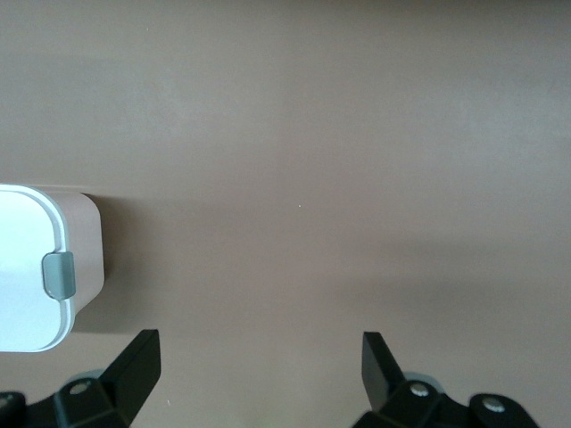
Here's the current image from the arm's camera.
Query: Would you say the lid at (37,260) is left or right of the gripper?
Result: left
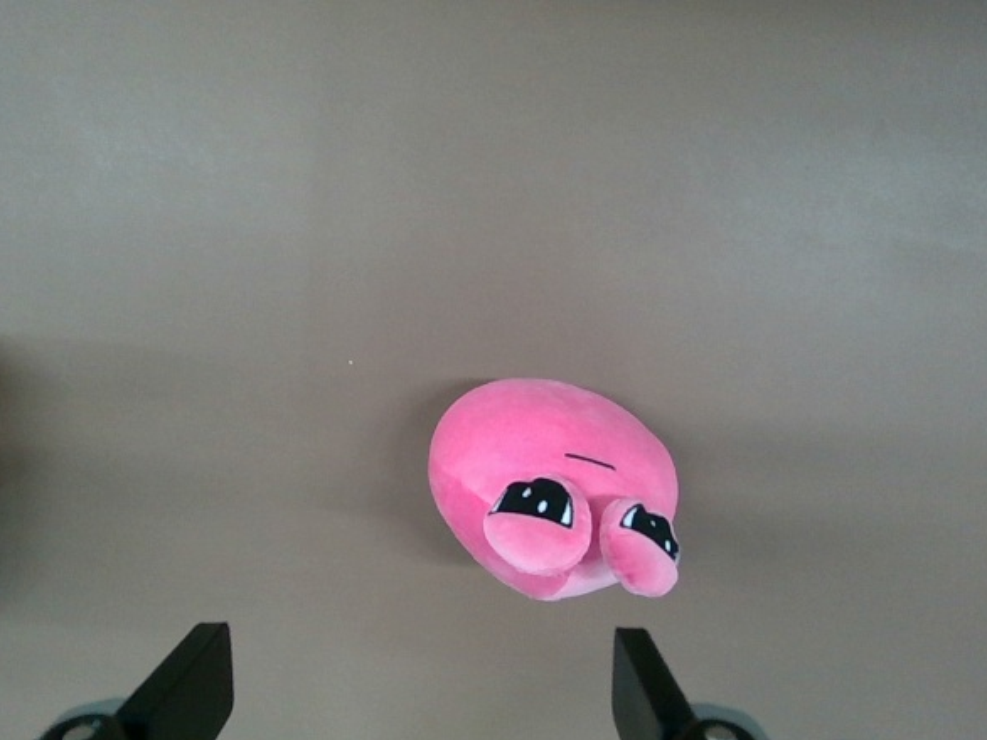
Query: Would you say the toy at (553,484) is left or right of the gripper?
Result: right
